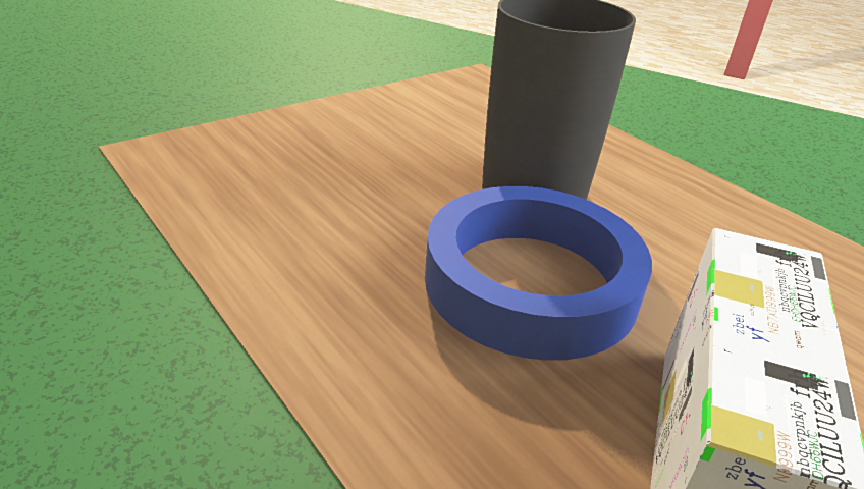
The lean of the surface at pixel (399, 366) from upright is 90 degrees.
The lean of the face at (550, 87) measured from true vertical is 1 degree.
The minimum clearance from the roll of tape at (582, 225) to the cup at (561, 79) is 0.6 centimeters.
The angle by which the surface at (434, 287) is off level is 90 degrees.
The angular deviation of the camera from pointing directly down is 55 degrees.
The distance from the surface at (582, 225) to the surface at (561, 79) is 7.2 centimeters.
